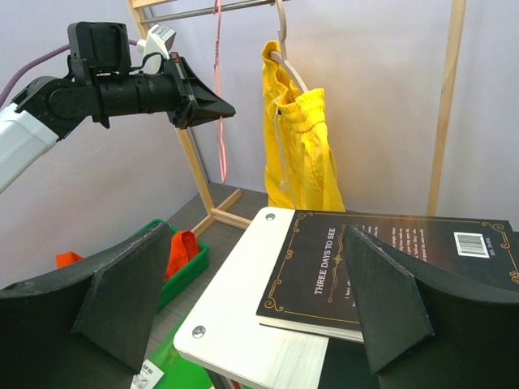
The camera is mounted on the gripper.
fingertip-to-cloth @ 310,182 lateral offset (cm): 8 right
fingertips to the cloth @ 310,182 along approach axis (cm): 24
hand lateral shift for the black book @ 306,297 (cm): 4 right
